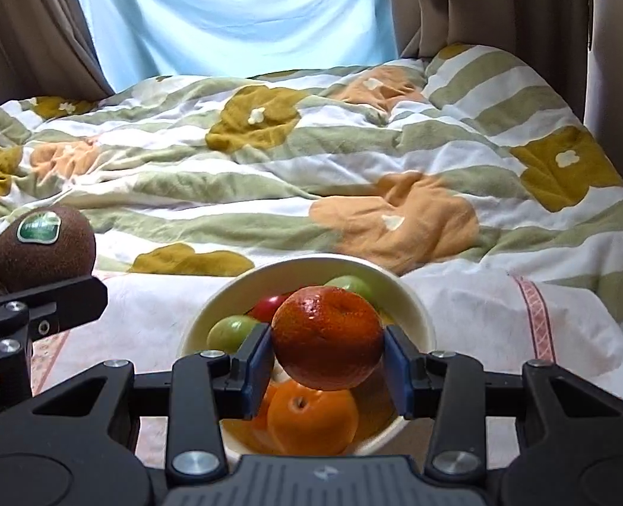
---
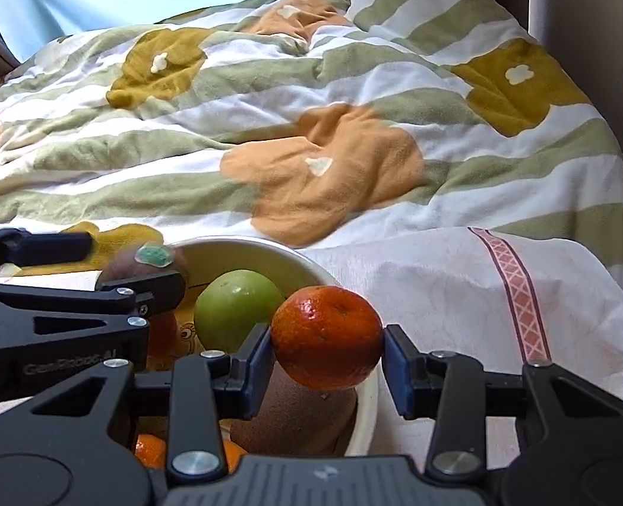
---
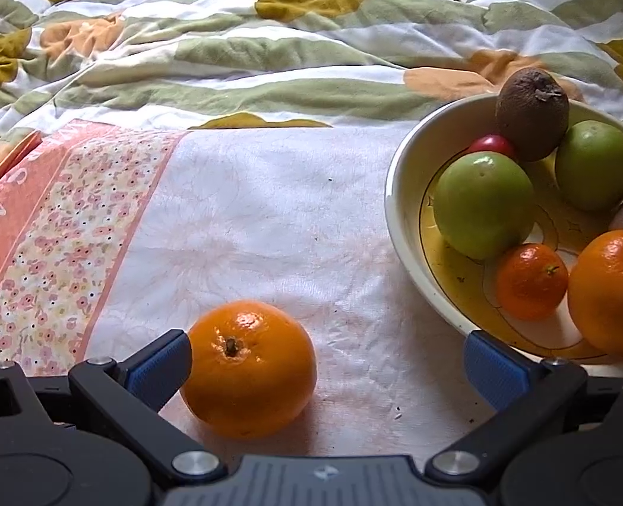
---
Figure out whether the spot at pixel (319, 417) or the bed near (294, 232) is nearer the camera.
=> the spot at pixel (319, 417)
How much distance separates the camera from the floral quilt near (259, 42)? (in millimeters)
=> 715 millimeters
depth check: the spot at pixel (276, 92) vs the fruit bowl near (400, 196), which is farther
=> the spot at pixel (276, 92)
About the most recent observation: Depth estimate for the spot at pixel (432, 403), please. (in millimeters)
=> 193 millimeters
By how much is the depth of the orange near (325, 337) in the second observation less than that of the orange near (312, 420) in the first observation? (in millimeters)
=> 130 millimeters
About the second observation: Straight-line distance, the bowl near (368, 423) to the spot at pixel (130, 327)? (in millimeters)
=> 113 millimeters
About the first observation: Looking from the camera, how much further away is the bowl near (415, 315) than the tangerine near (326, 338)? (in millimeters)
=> 208 millimeters
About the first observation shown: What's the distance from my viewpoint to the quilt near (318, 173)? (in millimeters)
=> 833 millimeters
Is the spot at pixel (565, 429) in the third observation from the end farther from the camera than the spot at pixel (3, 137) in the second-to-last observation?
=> no
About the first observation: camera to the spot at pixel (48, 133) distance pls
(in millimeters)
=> 1182 millimeters
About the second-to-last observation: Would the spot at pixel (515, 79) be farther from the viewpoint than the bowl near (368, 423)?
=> yes
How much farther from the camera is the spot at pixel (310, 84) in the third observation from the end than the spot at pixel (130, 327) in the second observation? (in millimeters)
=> 1024 millimeters
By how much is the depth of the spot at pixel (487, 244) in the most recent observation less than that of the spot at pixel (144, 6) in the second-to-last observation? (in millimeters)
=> 1000 millimeters
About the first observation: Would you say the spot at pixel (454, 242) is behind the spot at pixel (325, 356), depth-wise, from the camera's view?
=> yes
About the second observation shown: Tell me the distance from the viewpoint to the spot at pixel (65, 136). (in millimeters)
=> 771 millimeters
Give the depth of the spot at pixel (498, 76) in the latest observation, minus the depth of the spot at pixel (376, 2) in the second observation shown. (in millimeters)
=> -234 millimeters
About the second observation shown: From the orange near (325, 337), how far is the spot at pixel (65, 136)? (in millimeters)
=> 855 millimeters
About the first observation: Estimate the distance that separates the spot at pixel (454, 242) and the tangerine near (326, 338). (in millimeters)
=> 584 millimeters
